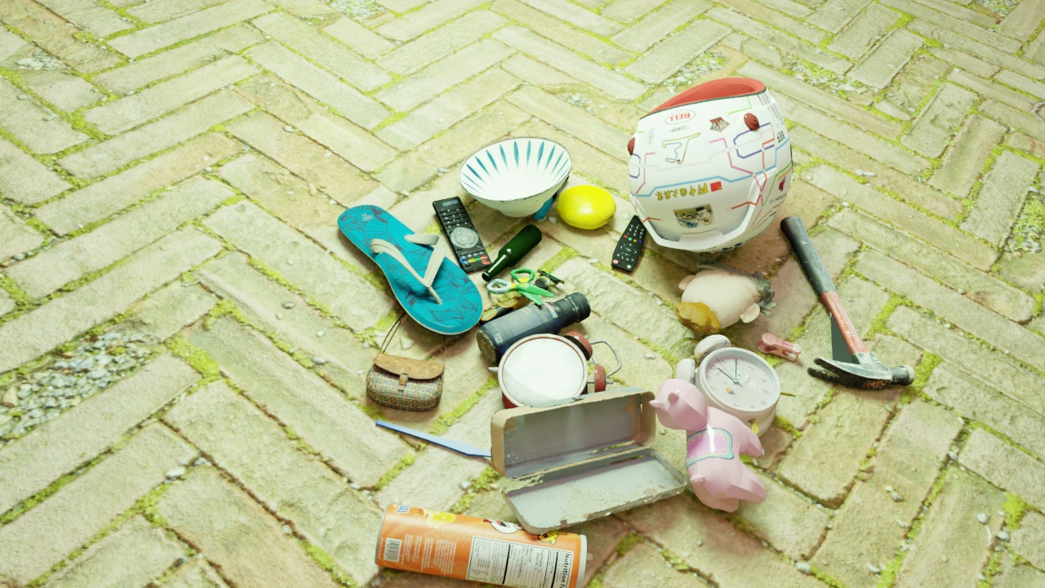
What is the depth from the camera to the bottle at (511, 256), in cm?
109.3
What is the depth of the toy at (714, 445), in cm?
86.2
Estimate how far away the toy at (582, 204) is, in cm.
118.0
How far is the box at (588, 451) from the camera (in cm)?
83.7
